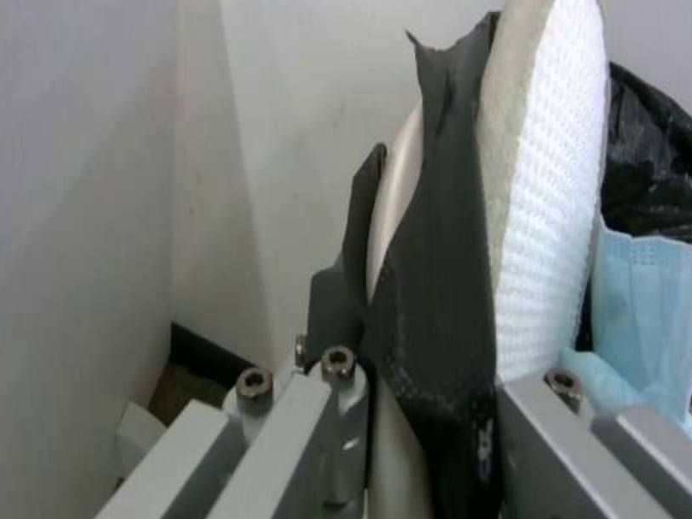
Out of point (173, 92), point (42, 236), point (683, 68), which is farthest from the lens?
point (173, 92)

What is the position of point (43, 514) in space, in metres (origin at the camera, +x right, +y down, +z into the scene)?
(-0.189, 0.119, 0.253)

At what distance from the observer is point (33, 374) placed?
0.193 meters

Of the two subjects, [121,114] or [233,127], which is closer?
[121,114]

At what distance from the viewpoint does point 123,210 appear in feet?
0.791

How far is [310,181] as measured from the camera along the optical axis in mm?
303

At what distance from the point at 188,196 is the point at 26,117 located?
7.82 inches

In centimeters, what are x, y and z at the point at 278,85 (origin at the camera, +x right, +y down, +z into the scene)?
(-4.3, -8.3, 26.3)

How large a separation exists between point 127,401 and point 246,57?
0.843 feet

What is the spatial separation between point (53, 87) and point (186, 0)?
113 mm

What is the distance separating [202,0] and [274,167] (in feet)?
0.307

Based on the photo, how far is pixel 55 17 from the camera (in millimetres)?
141

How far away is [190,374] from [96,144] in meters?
0.332

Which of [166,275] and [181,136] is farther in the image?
[166,275]

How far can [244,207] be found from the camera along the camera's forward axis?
33.4 centimetres

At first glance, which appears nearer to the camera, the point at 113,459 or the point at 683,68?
the point at 683,68

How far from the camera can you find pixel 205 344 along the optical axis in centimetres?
46.6

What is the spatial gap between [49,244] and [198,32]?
0.429ft

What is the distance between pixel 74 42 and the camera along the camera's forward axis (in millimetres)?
155

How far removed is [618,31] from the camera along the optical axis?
20.3cm

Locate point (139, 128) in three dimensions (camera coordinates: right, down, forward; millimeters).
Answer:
(-116, -55, 231)

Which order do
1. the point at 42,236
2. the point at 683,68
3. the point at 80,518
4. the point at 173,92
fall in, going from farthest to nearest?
the point at 80,518
the point at 173,92
the point at 683,68
the point at 42,236

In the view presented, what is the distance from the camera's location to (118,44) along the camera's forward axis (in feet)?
0.612
